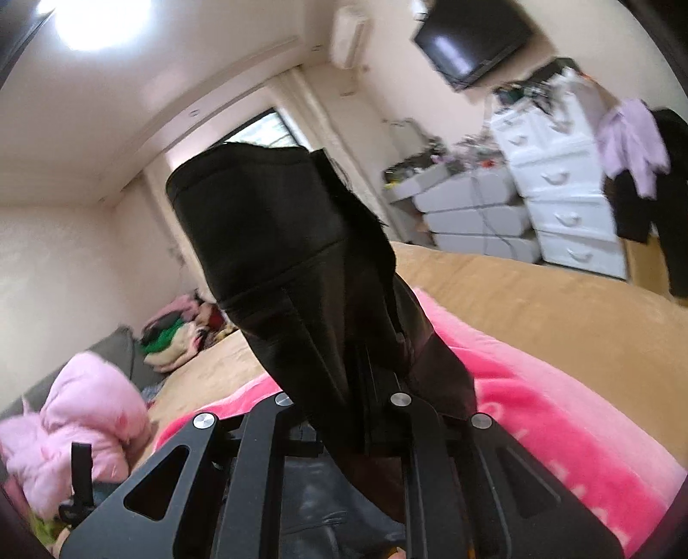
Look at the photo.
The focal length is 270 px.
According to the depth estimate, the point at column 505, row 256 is one hundred thirty-eight centimetres from the camera.
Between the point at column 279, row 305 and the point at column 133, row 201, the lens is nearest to the point at column 279, row 305.
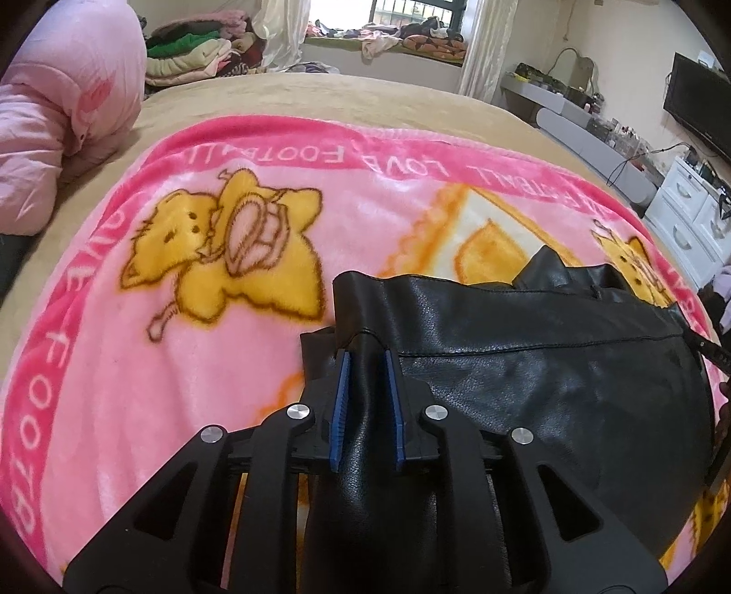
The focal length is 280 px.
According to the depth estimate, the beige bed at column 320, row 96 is sixty-seven centimetres from the camera.
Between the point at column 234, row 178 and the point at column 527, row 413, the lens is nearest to the point at column 527, row 413.
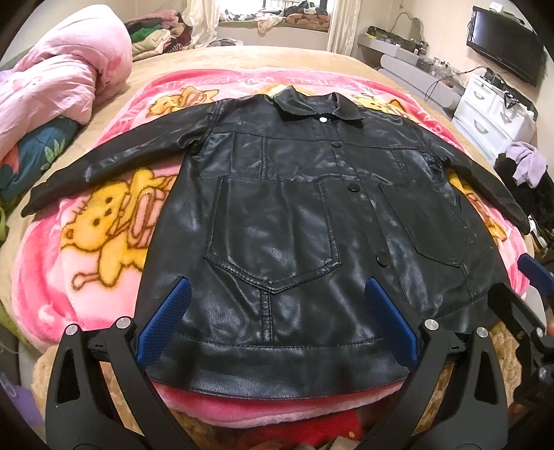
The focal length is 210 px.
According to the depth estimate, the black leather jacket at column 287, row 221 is twenty-two centimetres from the camera.
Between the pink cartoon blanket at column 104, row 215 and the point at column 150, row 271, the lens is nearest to the point at column 150, row 271.
